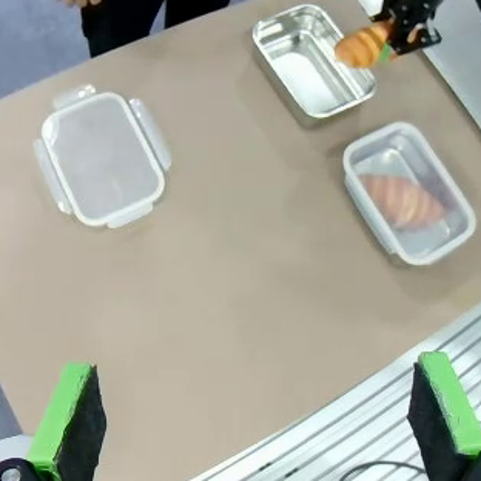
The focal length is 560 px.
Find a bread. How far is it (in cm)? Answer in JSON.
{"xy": [403, 202], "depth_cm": 77.9}
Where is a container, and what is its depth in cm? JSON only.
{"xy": [296, 40], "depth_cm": 86.1}
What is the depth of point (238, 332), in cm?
70.2
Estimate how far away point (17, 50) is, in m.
1.83
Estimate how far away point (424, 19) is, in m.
0.61
